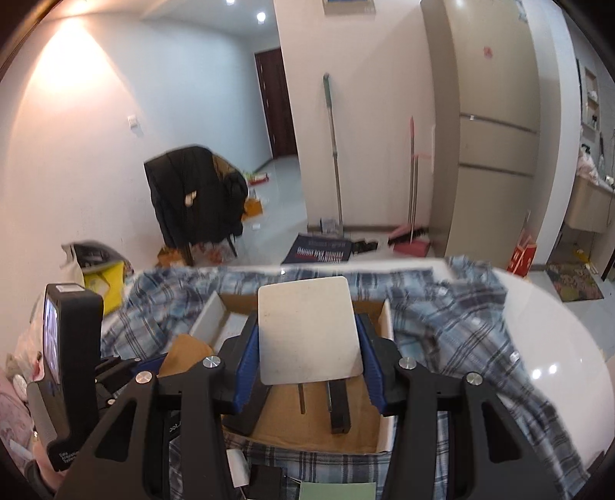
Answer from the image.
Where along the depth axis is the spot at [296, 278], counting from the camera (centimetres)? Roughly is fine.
Its depth is about 38 centimetres.
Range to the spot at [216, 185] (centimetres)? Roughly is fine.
130 centimetres or so.
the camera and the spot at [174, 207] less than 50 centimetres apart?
No
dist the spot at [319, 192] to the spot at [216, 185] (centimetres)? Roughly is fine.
Around 73 centimetres, point to point.
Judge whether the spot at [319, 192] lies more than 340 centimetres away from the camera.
No
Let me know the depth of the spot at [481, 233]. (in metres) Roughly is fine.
The depth is 1.07 metres.
